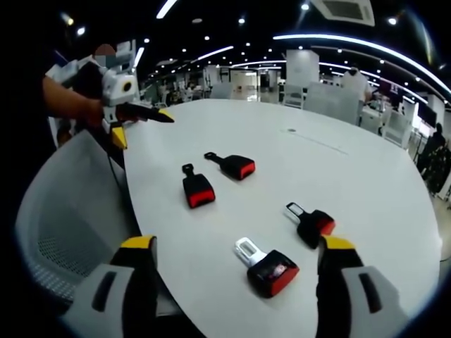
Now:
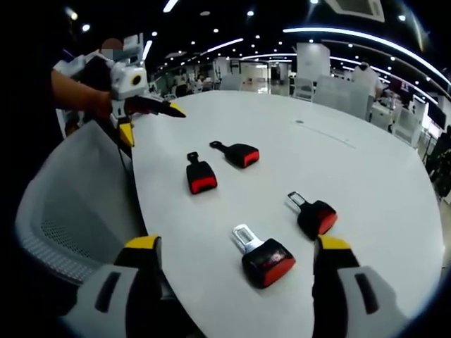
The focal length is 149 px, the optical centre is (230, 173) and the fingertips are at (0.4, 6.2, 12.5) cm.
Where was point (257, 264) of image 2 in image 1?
[263, 276]
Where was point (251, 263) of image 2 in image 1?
[258, 275]
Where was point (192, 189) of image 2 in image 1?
[190, 203]
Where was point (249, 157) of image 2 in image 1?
[245, 169]
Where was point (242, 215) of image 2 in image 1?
[241, 227]
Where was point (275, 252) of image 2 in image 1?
[279, 263]
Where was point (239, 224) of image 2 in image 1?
[240, 237]
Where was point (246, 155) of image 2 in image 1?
[243, 167]
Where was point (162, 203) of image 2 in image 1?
[159, 216]
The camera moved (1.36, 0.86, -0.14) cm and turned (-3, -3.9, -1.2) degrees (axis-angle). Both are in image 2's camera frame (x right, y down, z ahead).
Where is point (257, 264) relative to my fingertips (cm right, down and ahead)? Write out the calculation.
Same point in image 1: (263, 276)
Lens distortion: too large to triangulate
Estimated depth ≈ 13.4 cm
Right of the camera ≈ 2.9 cm
Down from the camera ≈ 9.5 cm
Offset = (right, down, depth) − fingertips = (2.9, 9.5, 13.4) − (0.4, 6.2, 12.5) = (2.5, 3.3, 0.9) cm
Between the fingers? no
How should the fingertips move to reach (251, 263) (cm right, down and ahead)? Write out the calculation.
Same point in image 1: (258, 275)
Lens distortion: too large to triangulate
Estimated depth ≈ 13.7 cm
Right of the camera ≈ 2.2 cm
Down from the camera ≈ 9.5 cm
Offset = (right, down, depth) − fingertips = (2.2, 9.5, 13.7) − (0.4, 6.2, 12.5) = (1.8, 3.3, 1.2) cm
Between the fingers? no
